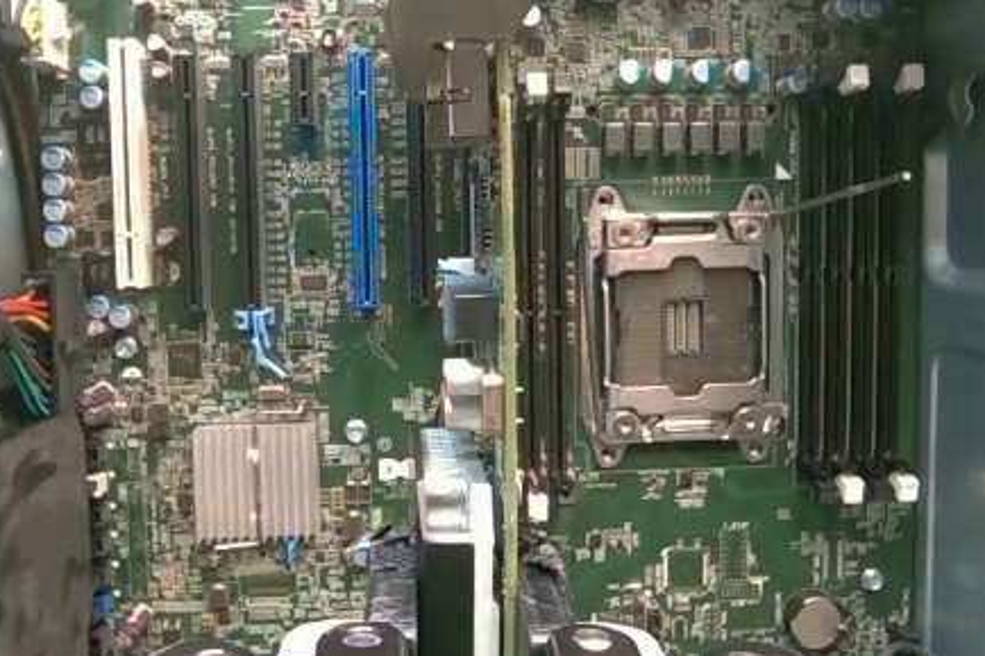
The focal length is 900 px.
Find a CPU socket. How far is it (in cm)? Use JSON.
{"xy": [679, 287], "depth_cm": 32.5}
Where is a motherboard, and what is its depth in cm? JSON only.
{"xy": [287, 250], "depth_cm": 32.2}
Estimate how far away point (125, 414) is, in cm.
32.3
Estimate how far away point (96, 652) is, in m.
0.322
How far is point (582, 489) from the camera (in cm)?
33.2
